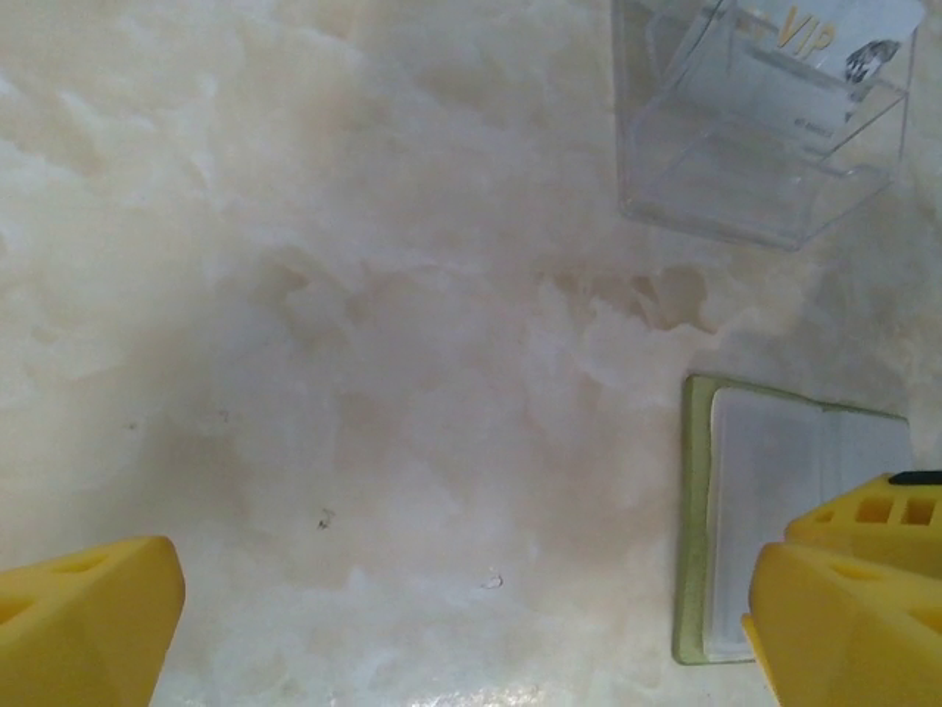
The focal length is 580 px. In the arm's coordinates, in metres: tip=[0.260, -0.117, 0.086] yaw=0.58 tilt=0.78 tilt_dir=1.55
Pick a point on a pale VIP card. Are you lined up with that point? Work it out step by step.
Pale VIP card: pixel (751, 77)
Where the gripper would land if it went straight down: (334, 521)
Gap right in the image ≈ 0.139 m
Gap up in the image ≈ 0.157 m
Image right, in the arm's axes = (cos(yaw), sin(yaw)) = (cos(0.58), sin(0.58)) = (0.836, 0.548)
Image up, in the arm's axes = (-sin(yaw), cos(yaw)) = (-0.548, 0.836)
Move = gap right · image right + gap up · image up = 0.139 · (0.836, 0.548) + 0.157 · (-0.548, 0.836) = (0.030, 0.207) m
Goal = tip + move = (0.260, -0.117) + (0.030, 0.207) = (0.290, 0.090) m
Distance to move = √(0.030² + 0.207²) = 0.209 m
Lined up (within 0.02 m)? 0.209 ≥ 0.02, so no
